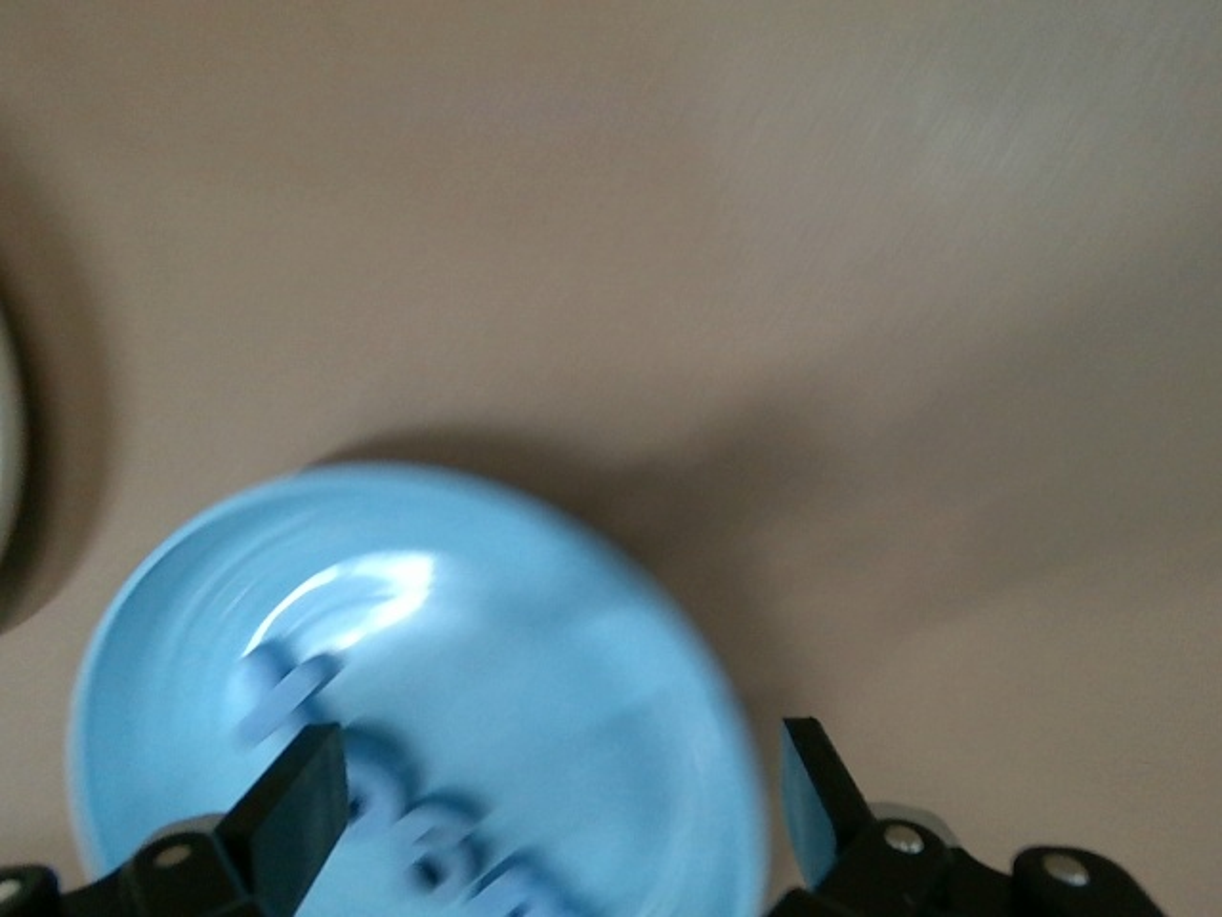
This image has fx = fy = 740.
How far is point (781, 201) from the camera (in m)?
0.186
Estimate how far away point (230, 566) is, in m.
0.213
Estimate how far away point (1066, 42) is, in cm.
17.0
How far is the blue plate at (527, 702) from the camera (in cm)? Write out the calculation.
Physical size ~ 19.3 cm
Edges: (77, 690), (728, 690)
Apparent size = 728 - 77 = 651 px
Distance = focal length * physical size / apparent size = 740 * 19.3 / 651 = 21.9 cm
